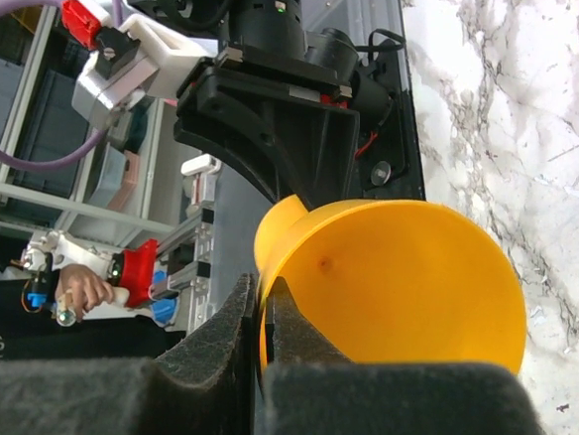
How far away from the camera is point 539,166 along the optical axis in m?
0.37

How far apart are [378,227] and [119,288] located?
0.96m

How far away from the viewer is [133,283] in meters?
1.03

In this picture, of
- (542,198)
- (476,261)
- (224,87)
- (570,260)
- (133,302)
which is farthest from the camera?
(133,302)

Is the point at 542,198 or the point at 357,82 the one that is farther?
the point at 357,82

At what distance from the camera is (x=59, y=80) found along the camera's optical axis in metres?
2.13

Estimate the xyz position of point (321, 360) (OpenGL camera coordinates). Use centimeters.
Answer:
(0.6, -2.6, -7.7)

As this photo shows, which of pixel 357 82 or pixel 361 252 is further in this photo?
pixel 357 82

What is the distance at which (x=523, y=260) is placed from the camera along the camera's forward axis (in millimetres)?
358

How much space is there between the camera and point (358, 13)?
25.39 inches

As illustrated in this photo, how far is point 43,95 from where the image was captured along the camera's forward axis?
6.724ft

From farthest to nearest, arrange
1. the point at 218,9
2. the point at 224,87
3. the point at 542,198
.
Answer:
the point at 542,198, the point at 218,9, the point at 224,87

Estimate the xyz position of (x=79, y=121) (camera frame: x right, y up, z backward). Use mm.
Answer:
(-1037, 472, -2109)

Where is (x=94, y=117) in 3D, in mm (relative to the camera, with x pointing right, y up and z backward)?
(-108, 55, -237)

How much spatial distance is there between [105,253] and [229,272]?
44.7cm

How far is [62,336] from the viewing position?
105.4 cm

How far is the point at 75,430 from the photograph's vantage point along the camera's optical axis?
1.18 inches

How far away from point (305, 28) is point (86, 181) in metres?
1.61

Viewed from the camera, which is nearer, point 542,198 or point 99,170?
point 542,198

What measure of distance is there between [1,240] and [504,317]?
3.01 meters

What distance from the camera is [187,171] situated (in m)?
0.95

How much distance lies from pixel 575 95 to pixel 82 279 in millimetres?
993

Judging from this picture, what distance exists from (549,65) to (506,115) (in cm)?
5.3
